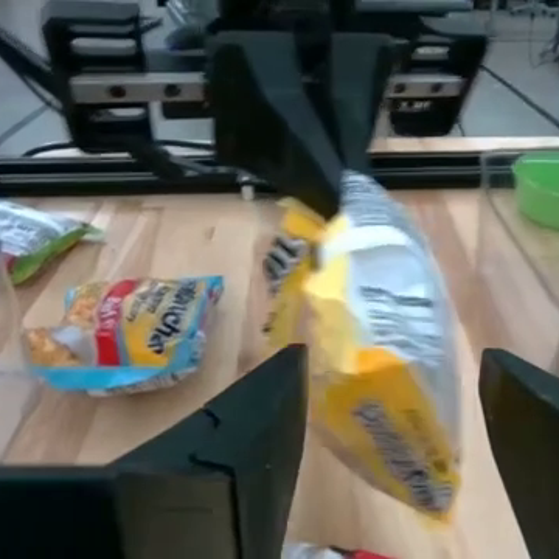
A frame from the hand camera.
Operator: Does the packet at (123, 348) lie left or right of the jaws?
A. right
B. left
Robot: B
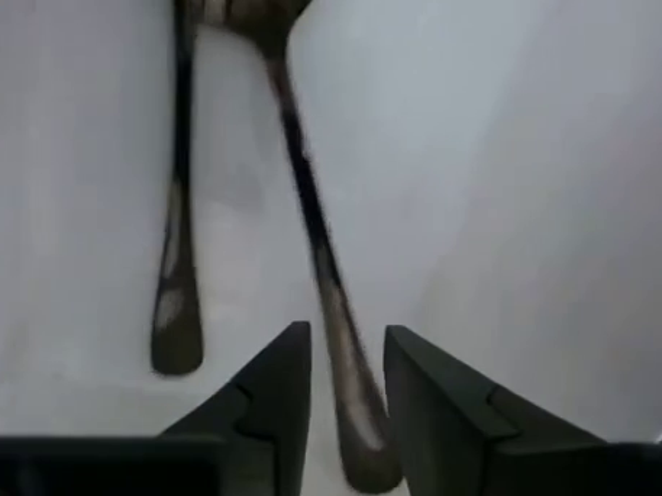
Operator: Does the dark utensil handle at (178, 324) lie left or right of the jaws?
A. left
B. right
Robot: A
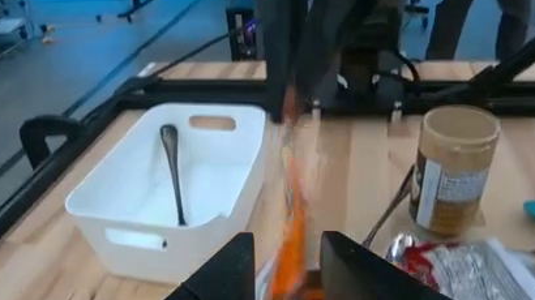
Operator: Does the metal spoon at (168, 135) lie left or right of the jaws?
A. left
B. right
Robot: A
